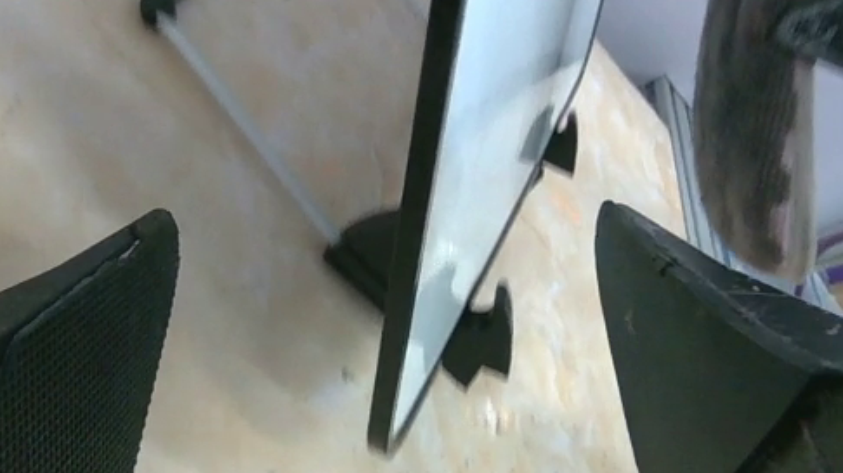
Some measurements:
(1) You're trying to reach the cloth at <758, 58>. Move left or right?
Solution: right
